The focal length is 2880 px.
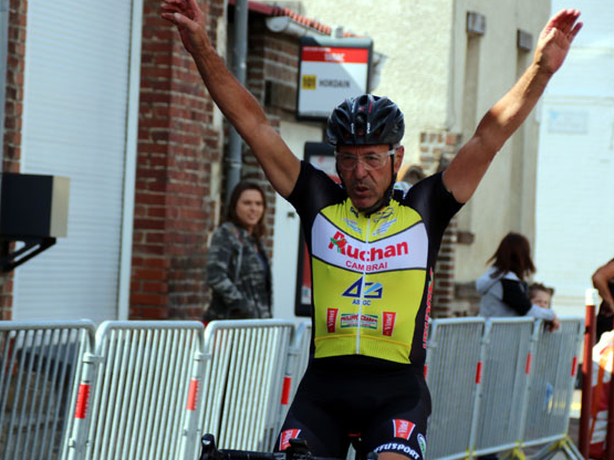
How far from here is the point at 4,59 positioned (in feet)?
55.0

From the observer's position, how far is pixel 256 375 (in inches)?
599

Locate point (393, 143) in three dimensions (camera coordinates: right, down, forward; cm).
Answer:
(29, -29, 955)

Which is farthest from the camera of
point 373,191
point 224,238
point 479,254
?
point 479,254

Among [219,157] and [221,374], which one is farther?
[219,157]

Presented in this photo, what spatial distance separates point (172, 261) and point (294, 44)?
24.1 feet

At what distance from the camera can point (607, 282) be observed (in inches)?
1104

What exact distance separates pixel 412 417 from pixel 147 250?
12.4m

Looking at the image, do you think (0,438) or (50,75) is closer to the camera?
(0,438)

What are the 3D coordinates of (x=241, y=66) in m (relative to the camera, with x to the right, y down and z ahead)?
(-0.55, -1.36, 24.09)

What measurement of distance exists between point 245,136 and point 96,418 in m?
3.25

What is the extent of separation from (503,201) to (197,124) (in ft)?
64.2

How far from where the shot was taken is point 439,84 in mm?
36741

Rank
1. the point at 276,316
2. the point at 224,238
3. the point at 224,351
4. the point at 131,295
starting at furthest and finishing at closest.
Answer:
1. the point at 276,316
2. the point at 131,295
3. the point at 224,238
4. the point at 224,351

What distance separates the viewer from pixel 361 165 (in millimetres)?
9538

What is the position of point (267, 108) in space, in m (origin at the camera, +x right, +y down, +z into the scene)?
(-0.38, -1.15, 27.39)

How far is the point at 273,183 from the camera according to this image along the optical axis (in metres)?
9.85

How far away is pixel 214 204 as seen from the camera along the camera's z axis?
75.4ft

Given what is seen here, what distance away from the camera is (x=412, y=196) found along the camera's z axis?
9.83 meters

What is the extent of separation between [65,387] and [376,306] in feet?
9.98

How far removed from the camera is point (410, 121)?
121 ft

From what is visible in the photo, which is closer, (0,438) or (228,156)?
(0,438)

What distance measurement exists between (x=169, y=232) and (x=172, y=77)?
1152 mm
